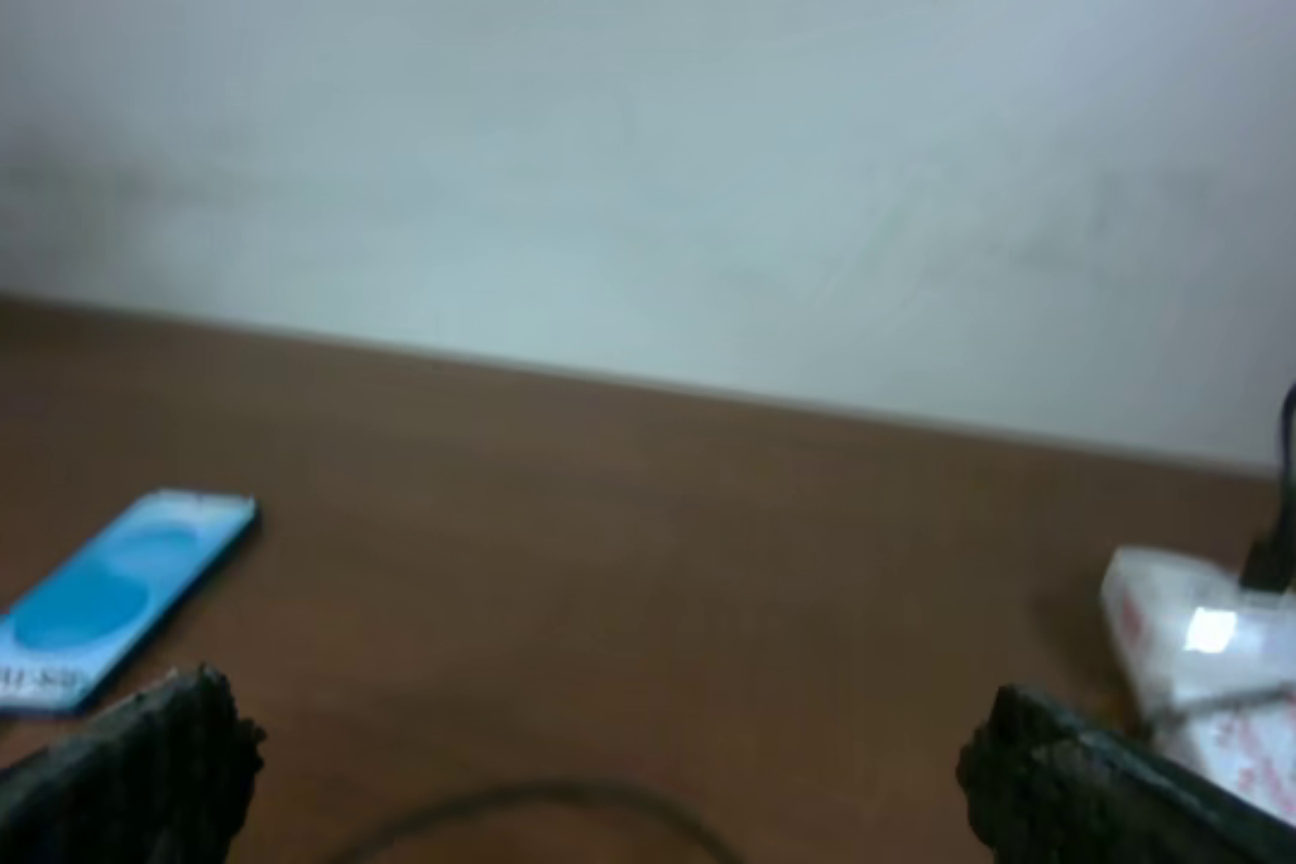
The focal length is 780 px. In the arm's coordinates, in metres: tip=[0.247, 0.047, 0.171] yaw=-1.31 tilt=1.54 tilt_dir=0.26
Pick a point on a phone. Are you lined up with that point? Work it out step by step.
Phone: pixel (34, 663)
Going straight down, the gripper lands: below the picture
Offset right in the picture ~ -0.252 m
Offset up in the picture ~ 0.184 m
Picture right, in the arm's axes = (cos(yaw), sin(yaw)) = (cos(-1.31), sin(-1.31)) = (0.258, -0.966)
Picture up, in the arm's axes = (-sin(yaw), cos(yaw)) = (0.966, 0.258)
Move = offset right * picture right + offset up * picture up = -0.252 * (0.258, -0.966) + 0.184 * (0.966, 0.258) = (0.113, 0.291) m
Goal = tip + move = (0.247, 0.047) + (0.113, 0.291) = (0.360, 0.338) m
Distance to move = sqrt(0.113**2 + 0.291**2) = 0.312 m
Lined up (within 0.02 m)? 0.312 >= 0.02, so no
